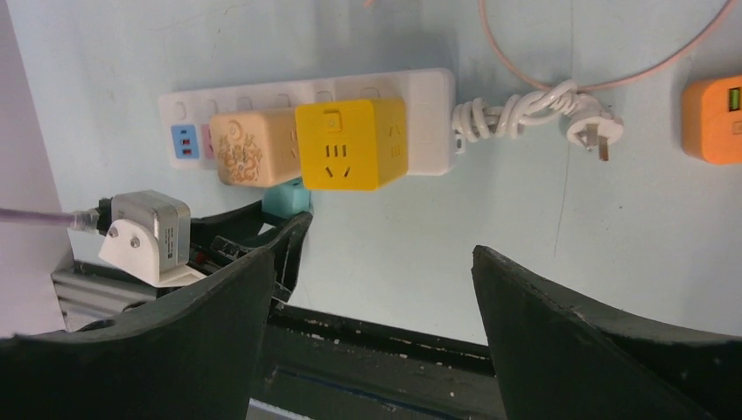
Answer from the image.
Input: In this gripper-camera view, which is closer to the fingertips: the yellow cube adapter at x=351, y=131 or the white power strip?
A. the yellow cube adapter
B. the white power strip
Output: A
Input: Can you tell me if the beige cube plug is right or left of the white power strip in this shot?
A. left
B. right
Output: A
